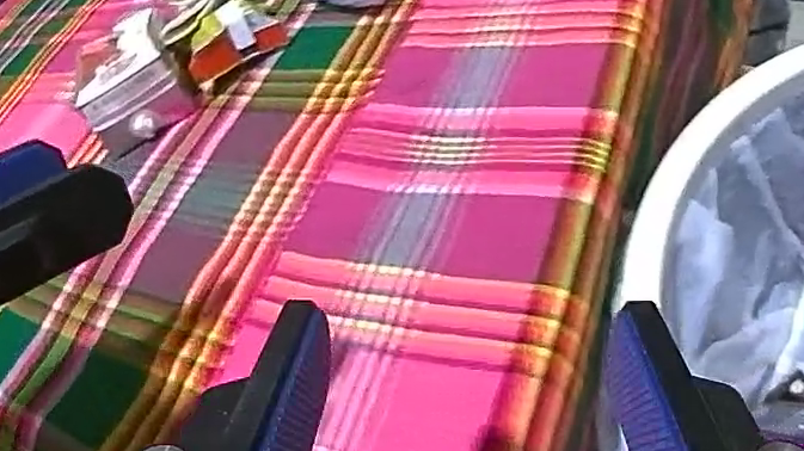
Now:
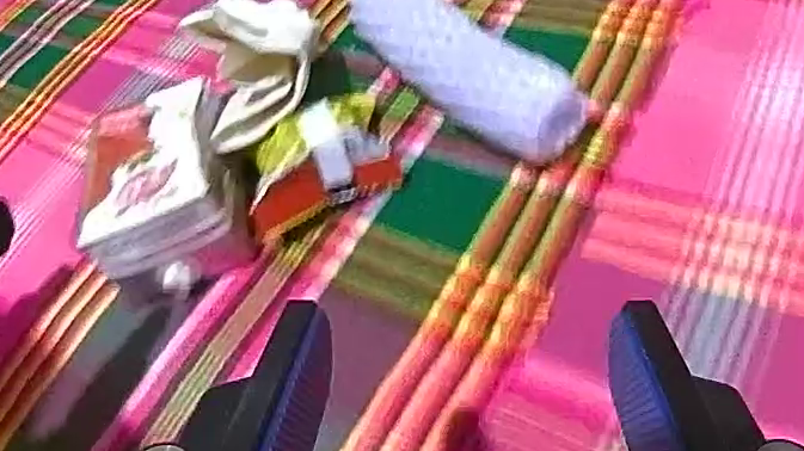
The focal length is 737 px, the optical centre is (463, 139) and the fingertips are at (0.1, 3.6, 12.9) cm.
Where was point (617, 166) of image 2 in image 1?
out of view
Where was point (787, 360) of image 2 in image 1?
[534, 70]
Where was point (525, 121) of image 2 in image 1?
out of view
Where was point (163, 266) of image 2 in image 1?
[133, 116]
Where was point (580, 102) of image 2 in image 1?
out of view
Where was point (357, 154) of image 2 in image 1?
[257, 26]
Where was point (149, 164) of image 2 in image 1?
[119, 59]
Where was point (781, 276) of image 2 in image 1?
[532, 30]
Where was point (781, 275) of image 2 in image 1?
[532, 29]
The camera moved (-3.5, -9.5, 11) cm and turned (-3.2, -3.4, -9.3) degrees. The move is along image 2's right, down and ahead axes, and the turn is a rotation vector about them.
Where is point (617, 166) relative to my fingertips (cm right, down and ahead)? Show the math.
Same point in image 1: out of view, so can't triangulate
Depth by eye ≈ 23.5 cm
Right of the camera = (x − centre x) × depth / focal length = (617 − 463) × 23.5 / 737 = 4.9 cm
Down from the camera = (y − centre y) × depth / focal length = (166 − 139) × 23.5 / 737 = 0.9 cm
Offset = (right, down, depth) − fingertips = (4.9, 0.9, 23.5) − (0.1, 3.6, 12.9) = (4.8, -2.7, 10.6) cm
Would closing now pinch that exact spot? no
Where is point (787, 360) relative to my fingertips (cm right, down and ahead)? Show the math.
Same point in image 1: (534, 70)
Lens distortion: too large to triangulate
Depth by eye ≈ 17.5 cm
Right of the camera ≈ 8.6 cm
Down from the camera ≈ 5.9 cm
Offset = (right, down, depth) − fingertips = (8.6, 5.9, 17.5) − (0.1, 3.6, 12.9) = (8.5, 2.3, 4.6) cm
Would closing now pinch that exact spot? no
